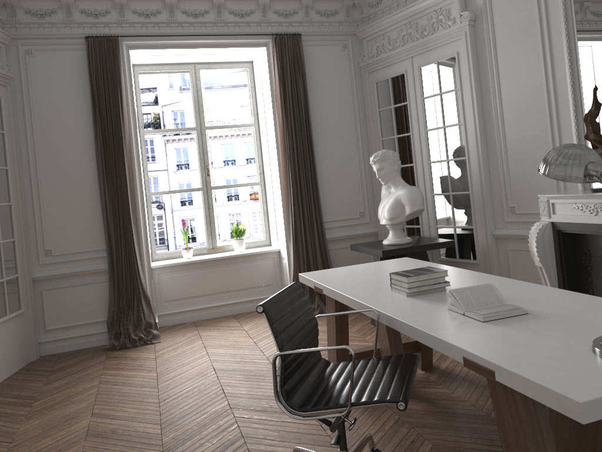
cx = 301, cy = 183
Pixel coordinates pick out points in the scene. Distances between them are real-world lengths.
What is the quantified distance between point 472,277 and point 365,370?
108cm

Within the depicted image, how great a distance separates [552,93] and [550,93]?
0.11 feet

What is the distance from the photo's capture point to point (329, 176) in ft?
19.9

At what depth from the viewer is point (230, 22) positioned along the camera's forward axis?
18.8 ft

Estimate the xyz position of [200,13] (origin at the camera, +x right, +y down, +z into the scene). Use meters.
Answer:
(-1.10, -1.85, 5.65)

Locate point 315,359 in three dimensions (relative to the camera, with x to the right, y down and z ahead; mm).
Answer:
(69, 843, 2491)

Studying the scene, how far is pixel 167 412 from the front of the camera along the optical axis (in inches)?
134

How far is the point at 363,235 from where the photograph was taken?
611 cm

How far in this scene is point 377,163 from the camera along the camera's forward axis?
4.98 metres

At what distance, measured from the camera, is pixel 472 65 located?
4.81 m

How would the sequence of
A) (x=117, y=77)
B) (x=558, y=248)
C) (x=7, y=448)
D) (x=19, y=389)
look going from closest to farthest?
(x=7, y=448) < (x=558, y=248) < (x=19, y=389) < (x=117, y=77)

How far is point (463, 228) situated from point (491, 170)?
64 centimetres

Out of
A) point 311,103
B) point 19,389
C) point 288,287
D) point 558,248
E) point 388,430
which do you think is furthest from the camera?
point 311,103

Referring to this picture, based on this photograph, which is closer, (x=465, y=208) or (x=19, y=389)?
(x=19, y=389)

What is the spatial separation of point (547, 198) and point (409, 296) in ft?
5.76

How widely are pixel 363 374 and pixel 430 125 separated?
11.5 ft

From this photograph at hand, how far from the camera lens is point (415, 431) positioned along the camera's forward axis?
9.31ft

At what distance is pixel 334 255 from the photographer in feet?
19.8

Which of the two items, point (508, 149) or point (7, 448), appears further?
point (508, 149)

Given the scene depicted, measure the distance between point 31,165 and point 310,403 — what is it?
4.21 m

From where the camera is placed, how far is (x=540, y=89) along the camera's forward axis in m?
4.35

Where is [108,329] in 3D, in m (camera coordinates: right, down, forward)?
(-1.93, 1.46, 5.20)

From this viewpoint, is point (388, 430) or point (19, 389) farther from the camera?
point (19, 389)
